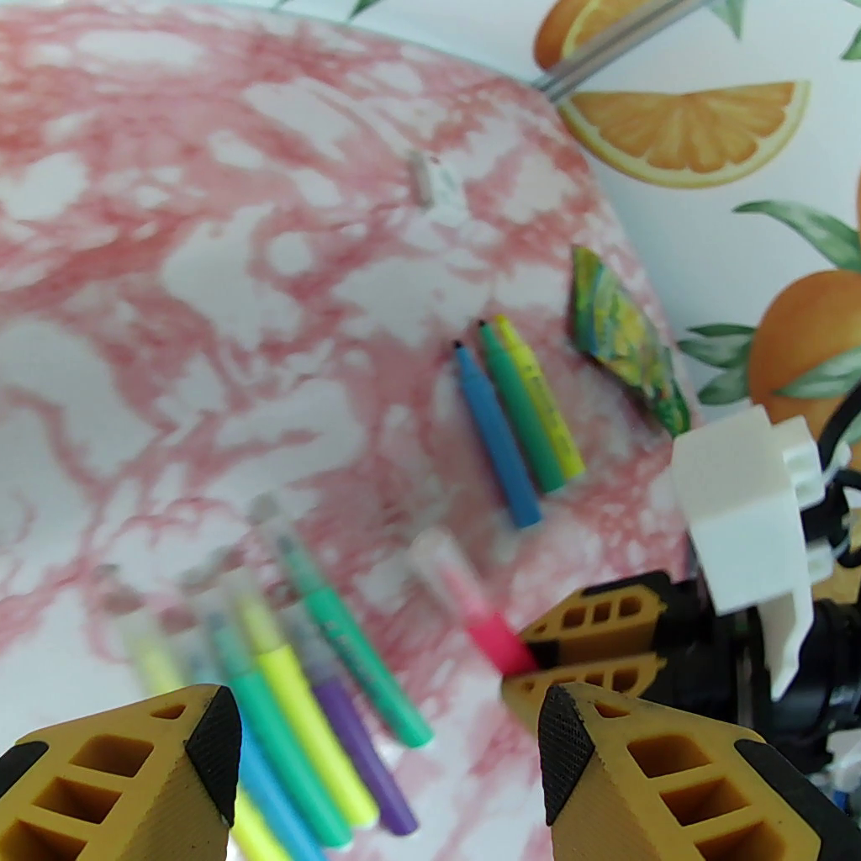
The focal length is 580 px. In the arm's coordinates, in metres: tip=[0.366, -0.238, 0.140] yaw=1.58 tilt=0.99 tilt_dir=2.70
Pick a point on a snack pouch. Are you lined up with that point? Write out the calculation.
Snack pouch: pixel (623, 335)
Spot straight below the gripper: (167, 662)
Gap right in the picture ≈ 0.330 m
Gap up in the picture ≈ 0.244 m
Picture right, in the arm's axes = (cos(yaw), sin(yaw)) = (cos(1.58), sin(1.58)) = (-0.009, 1.000)
Picture up, in the arm's axes = (-sin(yaw), cos(yaw)) = (-1.000, -0.009)
Move = gap right × picture right + gap up × picture up = 0.330 × (-0.009, 1.000) + 0.244 × (-1.000, -0.009) = (-0.247, 0.328) m
Target = tip + move = (0.366, -0.238) + (-0.247, 0.328) = (0.119, 0.090) m
Length of the move = √((-0.247)² + 0.328²) = 0.411 m
Lined up (within 0.02 m)? 0.411 ≥ 0.02, so no
